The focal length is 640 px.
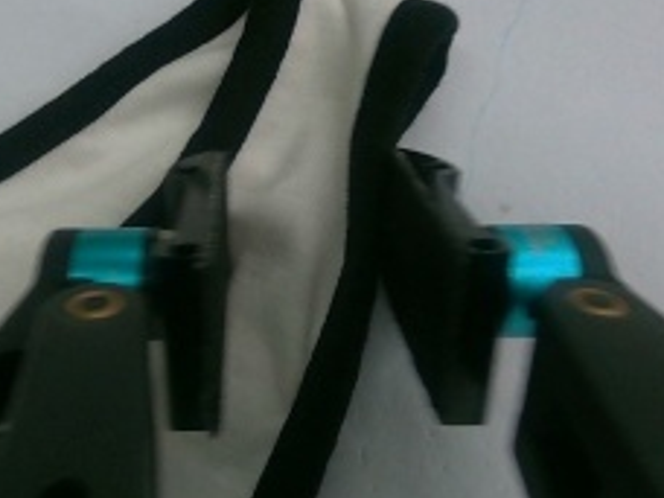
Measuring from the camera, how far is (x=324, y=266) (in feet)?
0.363

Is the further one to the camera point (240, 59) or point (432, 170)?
point (240, 59)

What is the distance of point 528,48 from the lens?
5.11 inches

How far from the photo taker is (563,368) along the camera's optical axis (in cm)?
6.8

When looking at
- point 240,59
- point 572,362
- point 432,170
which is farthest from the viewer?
point 240,59

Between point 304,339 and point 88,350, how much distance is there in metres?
0.050

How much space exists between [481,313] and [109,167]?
73 millimetres

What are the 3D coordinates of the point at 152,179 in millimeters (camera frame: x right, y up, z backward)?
(-33, 13, -114)

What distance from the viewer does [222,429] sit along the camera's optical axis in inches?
4.00

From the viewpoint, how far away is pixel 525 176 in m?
0.121

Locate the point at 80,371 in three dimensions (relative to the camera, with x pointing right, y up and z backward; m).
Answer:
(-0.024, -0.012, -0.059)

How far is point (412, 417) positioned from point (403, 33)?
0.208ft

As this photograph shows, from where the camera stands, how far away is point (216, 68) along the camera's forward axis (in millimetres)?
122

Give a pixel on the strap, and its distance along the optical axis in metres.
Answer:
(327, 50), 0.125 metres

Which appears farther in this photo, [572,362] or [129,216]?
[129,216]

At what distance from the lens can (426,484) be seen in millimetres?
103

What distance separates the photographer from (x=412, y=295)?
0.295 ft
